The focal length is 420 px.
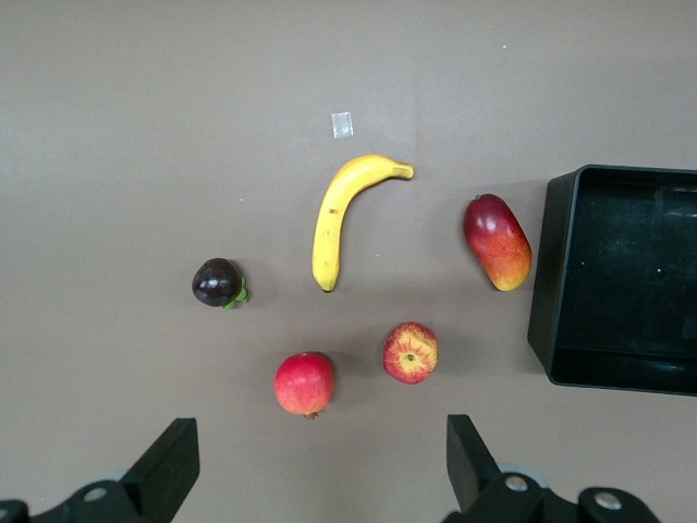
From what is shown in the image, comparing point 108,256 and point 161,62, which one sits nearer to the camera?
point 161,62

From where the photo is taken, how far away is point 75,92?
21.48 inches

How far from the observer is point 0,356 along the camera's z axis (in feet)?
2.04

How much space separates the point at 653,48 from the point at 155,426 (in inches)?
32.38

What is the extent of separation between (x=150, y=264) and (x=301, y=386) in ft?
0.88

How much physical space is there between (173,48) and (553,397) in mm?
675

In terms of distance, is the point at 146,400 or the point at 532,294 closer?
the point at 532,294

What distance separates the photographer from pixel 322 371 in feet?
1.76

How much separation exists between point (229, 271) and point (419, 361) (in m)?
0.26

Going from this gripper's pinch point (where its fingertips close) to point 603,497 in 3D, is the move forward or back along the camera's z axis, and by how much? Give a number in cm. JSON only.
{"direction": "back", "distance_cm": 6.8}

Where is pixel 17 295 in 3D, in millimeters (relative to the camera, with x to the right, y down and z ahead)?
(-480, 43, 601)

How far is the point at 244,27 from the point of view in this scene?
0.52 meters

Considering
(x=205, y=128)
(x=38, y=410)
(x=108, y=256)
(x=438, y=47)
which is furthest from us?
(x=38, y=410)

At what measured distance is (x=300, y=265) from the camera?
565 mm

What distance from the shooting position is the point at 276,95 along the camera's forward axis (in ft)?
1.73

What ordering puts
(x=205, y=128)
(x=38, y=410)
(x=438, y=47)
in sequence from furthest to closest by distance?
(x=38, y=410), (x=205, y=128), (x=438, y=47)

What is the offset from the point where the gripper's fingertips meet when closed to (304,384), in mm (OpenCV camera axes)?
(-49, 84, 360)

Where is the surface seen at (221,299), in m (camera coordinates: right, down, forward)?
(-0.165, 0.042, 0.535)

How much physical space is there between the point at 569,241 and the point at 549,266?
59mm

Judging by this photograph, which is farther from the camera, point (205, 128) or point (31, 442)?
point (31, 442)

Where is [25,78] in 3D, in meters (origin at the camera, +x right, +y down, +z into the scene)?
(-0.426, -0.244, 0.547)

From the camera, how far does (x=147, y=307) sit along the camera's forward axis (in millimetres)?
591

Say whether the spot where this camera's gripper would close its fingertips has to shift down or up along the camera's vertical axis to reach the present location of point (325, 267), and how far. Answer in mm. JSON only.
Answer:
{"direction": "up", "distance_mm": 61}

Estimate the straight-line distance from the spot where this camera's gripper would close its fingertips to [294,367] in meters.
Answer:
0.38

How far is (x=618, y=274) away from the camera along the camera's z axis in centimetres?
53.7

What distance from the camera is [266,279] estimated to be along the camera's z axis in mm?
571

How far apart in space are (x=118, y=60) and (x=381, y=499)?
70.1 cm
